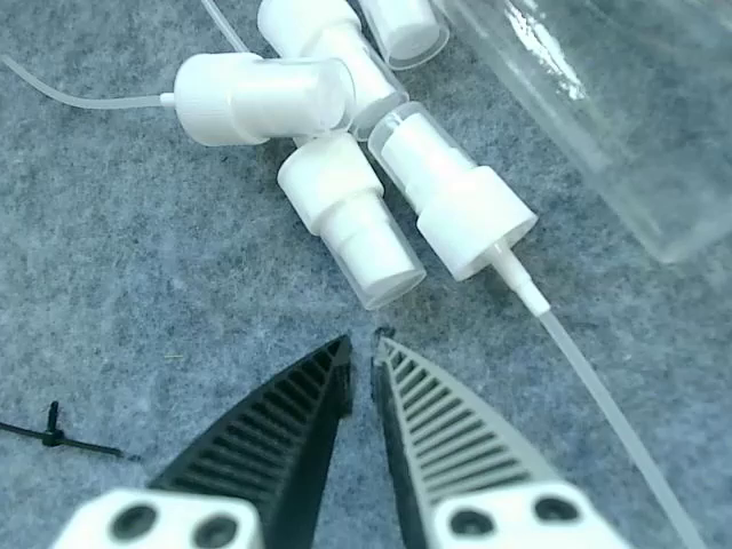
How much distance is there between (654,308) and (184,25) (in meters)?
0.139

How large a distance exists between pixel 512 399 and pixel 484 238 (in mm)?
40

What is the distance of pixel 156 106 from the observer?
0.146 metres

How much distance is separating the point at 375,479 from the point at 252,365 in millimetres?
43

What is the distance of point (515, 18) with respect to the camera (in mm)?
120

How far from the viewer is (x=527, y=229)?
0.371ft

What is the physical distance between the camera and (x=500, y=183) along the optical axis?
0.108 m

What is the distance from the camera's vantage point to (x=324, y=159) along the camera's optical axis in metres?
0.118

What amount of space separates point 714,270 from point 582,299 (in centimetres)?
2.6

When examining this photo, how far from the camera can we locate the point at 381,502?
0.126 metres

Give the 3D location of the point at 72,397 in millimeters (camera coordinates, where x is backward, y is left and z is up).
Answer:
(-152, 86, -37)

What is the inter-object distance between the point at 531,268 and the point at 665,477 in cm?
5.2

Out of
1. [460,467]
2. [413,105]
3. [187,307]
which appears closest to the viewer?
[460,467]

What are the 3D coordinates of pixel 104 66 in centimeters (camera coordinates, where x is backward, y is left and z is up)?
(-15.1, 7.6, 6.0)

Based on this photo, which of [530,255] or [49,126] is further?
[49,126]

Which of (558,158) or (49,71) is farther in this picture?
(49,71)

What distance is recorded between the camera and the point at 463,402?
10.1 centimetres

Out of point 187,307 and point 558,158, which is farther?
point 187,307

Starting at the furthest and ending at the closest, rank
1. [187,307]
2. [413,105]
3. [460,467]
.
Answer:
[187,307] > [413,105] > [460,467]

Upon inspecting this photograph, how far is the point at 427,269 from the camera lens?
124 mm

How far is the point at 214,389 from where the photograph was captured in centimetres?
13.9

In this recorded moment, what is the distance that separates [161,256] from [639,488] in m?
0.131

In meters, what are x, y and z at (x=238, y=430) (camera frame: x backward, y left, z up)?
(-0.095, 0.023, -0.029)
